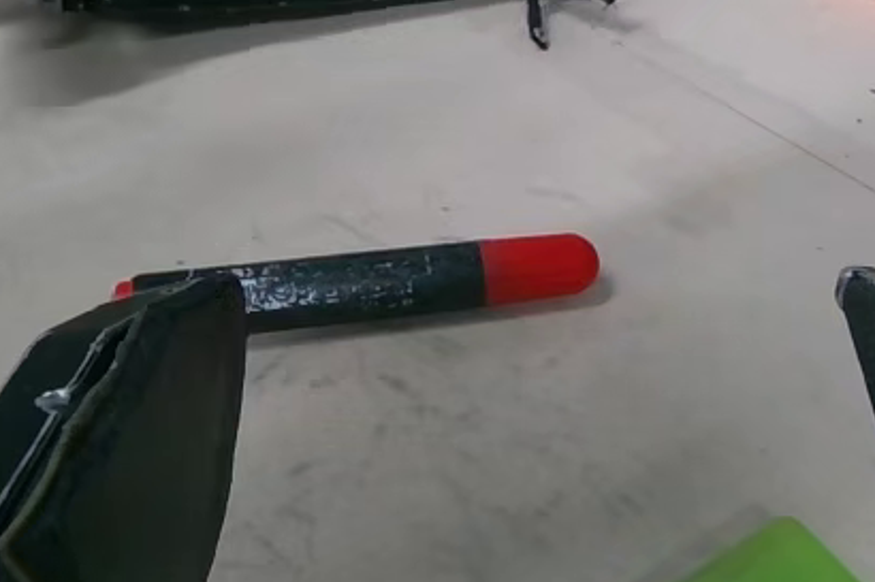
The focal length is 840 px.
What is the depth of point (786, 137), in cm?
29.3
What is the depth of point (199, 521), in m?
0.08
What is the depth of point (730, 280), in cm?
23.5
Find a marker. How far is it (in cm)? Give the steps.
Location: (504, 271)
Edge pixels: (353, 254), (360, 320)
Span in pixels = sqrt((360 - 353)**2 + (320 - 254)**2) = 66 px
Actual span ~ 1.7 cm
Distance = focal length * actual span / span in pixels = 840 * 1.7 / 66 = 21.6 cm
